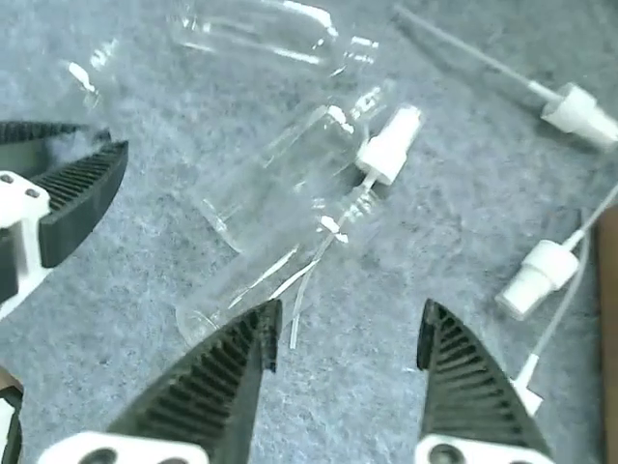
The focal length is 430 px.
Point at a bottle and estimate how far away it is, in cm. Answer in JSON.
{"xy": [258, 197], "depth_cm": 24.8}
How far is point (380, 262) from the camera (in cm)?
24.2
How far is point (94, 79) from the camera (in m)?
0.259
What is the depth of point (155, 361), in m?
0.231
